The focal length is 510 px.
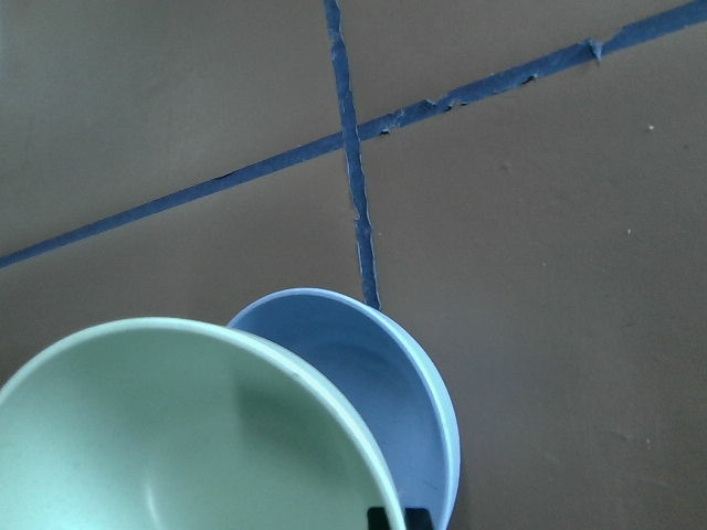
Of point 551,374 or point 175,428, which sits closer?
point 175,428

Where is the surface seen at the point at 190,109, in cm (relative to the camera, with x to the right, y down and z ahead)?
(-11.5, -10.7, 35.7)

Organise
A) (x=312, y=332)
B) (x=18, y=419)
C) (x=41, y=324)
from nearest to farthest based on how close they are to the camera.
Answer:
(x=18, y=419) < (x=312, y=332) < (x=41, y=324)

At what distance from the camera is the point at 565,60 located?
234mm

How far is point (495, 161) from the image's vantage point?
0.809 ft

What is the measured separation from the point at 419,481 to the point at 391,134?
176 millimetres

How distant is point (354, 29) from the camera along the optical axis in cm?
29.3

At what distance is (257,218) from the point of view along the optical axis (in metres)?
0.319

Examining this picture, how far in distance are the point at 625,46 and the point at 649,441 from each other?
0.167 metres

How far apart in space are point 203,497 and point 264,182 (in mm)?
185

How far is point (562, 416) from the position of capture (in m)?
0.224

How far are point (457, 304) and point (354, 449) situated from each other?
10.3 centimetres

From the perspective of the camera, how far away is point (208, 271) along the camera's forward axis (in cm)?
33.7

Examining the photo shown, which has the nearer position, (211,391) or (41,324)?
(211,391)

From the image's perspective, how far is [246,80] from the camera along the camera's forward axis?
332 mm

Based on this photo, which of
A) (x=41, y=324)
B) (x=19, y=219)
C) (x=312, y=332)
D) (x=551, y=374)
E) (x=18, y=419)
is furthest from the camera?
(x=19, y=219)

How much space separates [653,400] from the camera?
0.681 feet

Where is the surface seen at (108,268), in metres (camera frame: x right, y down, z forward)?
(-0.188, 0.004, 0.390)

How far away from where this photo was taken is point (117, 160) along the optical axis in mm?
394

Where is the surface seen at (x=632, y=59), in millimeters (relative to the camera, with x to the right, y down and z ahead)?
(120, -88, 220)

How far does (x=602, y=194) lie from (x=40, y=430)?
0.788 ft

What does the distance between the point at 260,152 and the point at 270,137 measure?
1.2 centimetres

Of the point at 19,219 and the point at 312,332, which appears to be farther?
the point at 19,219
